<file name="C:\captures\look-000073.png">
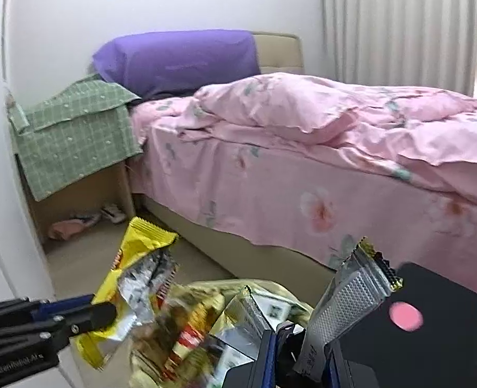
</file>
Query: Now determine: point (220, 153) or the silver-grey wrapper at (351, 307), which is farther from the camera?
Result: point (220, 153)
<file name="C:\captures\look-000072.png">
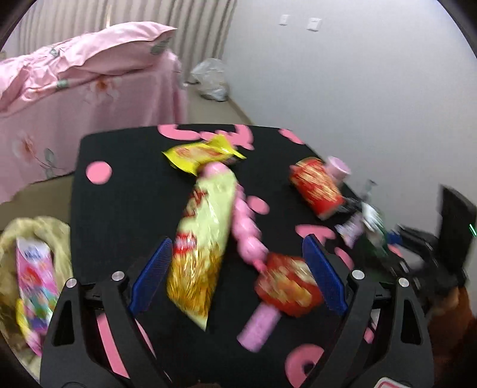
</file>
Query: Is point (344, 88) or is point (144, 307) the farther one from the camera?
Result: point (344, 88)
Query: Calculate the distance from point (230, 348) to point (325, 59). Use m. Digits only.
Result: 1.10
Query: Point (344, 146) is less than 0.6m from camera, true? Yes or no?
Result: No
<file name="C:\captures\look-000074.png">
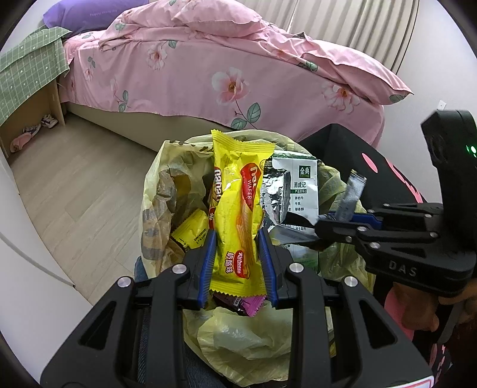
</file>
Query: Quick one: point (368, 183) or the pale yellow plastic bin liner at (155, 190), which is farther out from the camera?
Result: point (368, 183)
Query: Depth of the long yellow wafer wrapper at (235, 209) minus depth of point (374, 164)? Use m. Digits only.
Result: -0.13
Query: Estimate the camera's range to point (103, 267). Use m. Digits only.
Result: 0.49
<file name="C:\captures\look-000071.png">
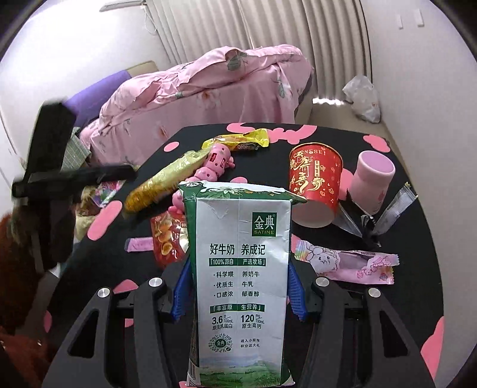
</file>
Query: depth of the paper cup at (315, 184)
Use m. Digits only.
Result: 0.17
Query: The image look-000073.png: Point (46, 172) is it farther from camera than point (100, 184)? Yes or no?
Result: No
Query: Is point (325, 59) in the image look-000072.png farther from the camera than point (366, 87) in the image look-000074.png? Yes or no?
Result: Yes
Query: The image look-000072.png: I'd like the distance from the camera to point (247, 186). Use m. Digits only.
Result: 0.27
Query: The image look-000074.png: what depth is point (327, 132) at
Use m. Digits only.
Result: 0.33
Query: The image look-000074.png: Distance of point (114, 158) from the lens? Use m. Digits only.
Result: 0.78
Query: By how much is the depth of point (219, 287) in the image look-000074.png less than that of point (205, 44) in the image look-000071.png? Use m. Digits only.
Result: 1.68
